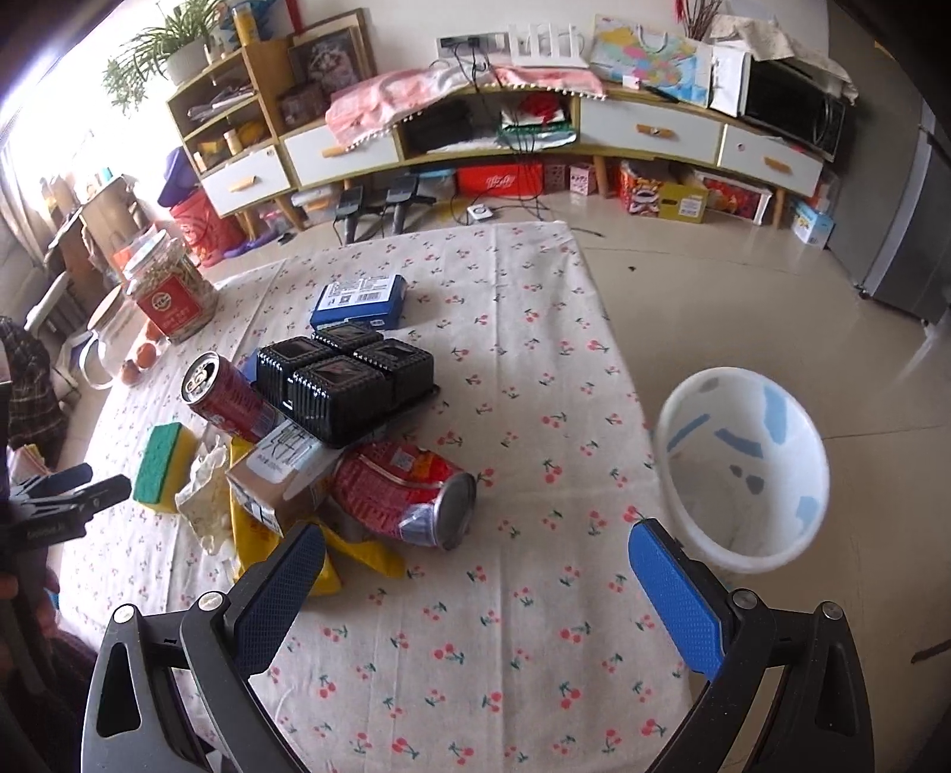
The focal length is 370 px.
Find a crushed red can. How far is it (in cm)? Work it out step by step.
Location: (404, 492)
Opposite edges: (336, 469), (471, 514)
Size in the image = sqrt((471 - 336)^2 + (514 - 469)^2) = 142 px
Physical size: about 9.0 cm
Distance from the camera = focal length * physical size / size in the image = 370 * 9.0 / 142 = 23.5 cm
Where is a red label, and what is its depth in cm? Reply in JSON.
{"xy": [173, 307], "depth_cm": 35.0}
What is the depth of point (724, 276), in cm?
79.3
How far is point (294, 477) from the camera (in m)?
0.189
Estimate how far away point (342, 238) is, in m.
1.008
